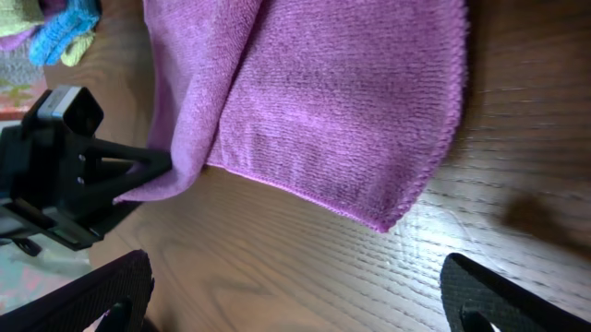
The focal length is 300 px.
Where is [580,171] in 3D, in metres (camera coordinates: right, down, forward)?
(0.083, 0.002, 0.085)

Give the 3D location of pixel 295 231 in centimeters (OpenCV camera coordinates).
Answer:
(0.1, 4.0, 17.9)

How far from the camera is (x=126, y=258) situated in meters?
0.086

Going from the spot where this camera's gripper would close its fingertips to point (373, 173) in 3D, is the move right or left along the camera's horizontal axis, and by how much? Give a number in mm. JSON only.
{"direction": "right", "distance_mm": 33}

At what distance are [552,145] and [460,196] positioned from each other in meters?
0.032

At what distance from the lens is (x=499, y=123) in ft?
0.316

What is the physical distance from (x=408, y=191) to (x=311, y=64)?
0.241 ft

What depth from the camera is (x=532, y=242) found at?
97 millimetres

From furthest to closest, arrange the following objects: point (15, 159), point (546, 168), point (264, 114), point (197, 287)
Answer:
1. point (197, 287)
2. point (15, 159)
3. point (264, 114)
4. point (546, 168)

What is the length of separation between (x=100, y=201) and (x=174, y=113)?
0.087 metres

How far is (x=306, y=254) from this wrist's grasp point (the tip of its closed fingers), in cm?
8.4

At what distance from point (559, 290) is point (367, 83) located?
94 mm

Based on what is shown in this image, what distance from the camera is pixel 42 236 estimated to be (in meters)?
0.222

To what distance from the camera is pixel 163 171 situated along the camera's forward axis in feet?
0.787

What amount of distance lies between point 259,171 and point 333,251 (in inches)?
2.43

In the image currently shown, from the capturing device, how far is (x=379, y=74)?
0.382 feet

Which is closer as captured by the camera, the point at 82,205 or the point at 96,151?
the point at 82,205

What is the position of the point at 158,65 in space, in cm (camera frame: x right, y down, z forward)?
(-11.2, -8.3, 24.9)

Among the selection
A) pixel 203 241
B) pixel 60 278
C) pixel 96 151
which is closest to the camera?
pixel 96 151

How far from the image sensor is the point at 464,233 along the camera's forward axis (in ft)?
0.365

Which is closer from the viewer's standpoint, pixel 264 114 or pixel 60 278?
pixel 264 114

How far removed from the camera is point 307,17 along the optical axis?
135 millimetres

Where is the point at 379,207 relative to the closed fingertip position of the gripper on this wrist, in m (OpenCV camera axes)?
(0.032, -0.019, 0.014)

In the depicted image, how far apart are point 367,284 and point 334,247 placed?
0.95 inches

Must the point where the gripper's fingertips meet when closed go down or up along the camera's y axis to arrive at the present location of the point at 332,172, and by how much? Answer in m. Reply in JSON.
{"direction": "up", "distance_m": 0.031}

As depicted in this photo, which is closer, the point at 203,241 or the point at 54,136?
the point at 54,136

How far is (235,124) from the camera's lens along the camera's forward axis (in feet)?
0.608
